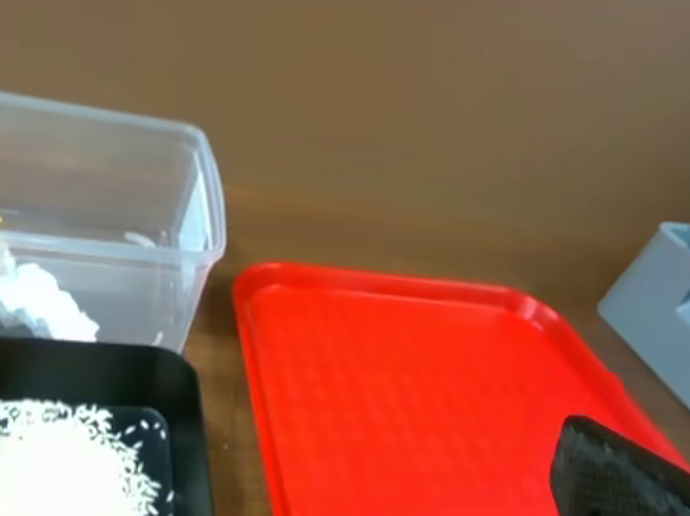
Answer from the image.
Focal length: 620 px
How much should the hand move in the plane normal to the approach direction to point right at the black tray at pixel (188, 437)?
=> It's 1.5 inches to the left and 6.8 inches down in the gripper's frame.
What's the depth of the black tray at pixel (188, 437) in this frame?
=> Close to 13.0 inches.
